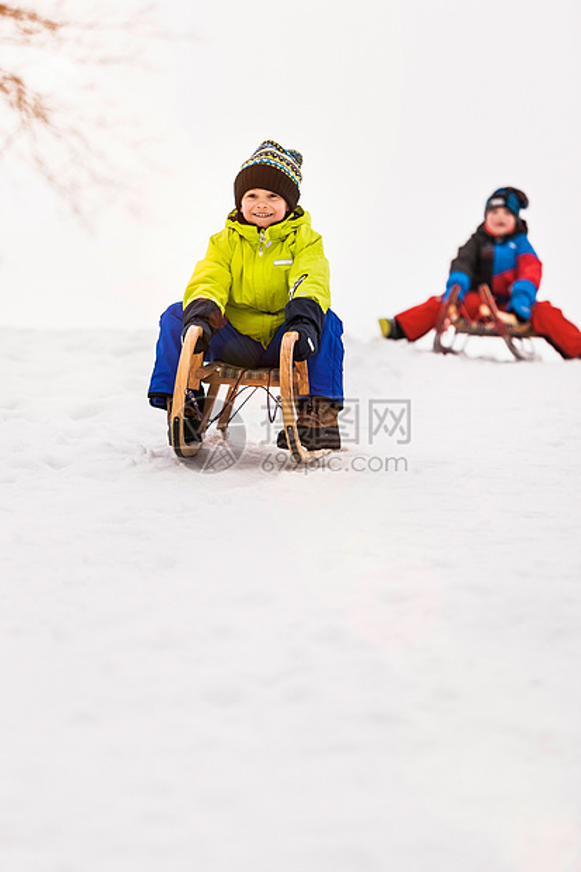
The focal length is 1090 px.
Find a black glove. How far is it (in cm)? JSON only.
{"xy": [304, 325], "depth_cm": 298.0}
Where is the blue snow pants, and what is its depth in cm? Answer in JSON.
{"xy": [246, 355], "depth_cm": 324.9}
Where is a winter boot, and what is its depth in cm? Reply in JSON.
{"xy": [315, 424], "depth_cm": 322.2}
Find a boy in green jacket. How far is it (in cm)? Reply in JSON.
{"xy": [262, 294], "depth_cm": 320.9}
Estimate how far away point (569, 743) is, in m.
1.869
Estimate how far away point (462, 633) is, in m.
2.075
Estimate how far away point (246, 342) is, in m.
3.251
